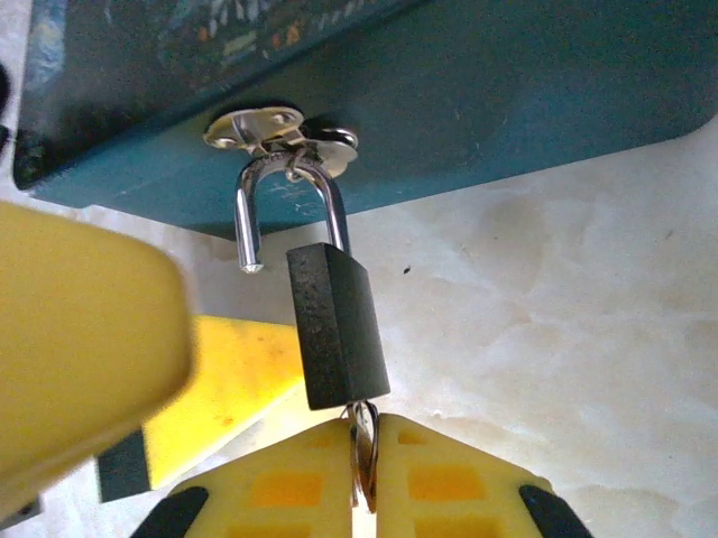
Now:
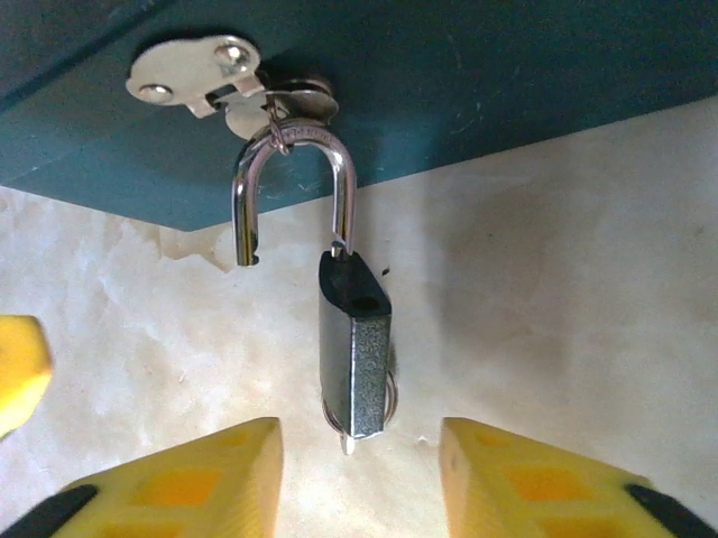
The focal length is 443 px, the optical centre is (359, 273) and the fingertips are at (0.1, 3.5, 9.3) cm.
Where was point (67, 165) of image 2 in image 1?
[147, 190]
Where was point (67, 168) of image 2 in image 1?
[146, 192]
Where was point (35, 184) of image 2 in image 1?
[118, 203]
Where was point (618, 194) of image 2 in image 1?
[604, 204]
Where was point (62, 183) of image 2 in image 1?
[138, 202]
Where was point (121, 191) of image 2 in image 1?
[183, 208]
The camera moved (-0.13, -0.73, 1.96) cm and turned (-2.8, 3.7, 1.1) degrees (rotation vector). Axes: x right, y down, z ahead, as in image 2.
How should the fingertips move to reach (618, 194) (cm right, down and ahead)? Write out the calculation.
Match in image 1: (604, 204)
Lens distortion: small
Without the rotation = (604, 204) rotated by (2.8, -3.7, -1.1) degrees = (568, 180)
Parallax in x = 568 - 618 = -50 px
Pixels from centre = 568 - 359 = 209 px
Depth = (focal length × move right - pixels from centre × move ahead) / parallax = (443 × (-0.13) - 209 × 1.96) / (-50) = (-57.59 - 409.64) / (-50) = -467.23 / (-50) = 9.3 cm
Right of the camera = (x - centre x) × depth / focal length = (618 - 359) × 9.3 / 443 = 5.4 cm
Down from the camera = (y - centre y) × depth / focal length = (194 - 273) × 9.3 / 443 = -1.7 cm
Offset = (right, down, depth) - fingertips = (5.4, -1.7, 9.3) - (0.1, 3.5, 9.3) = (5.3, -5.2, 0.0) cm
If I closed now, would that point be between the fingertips? no
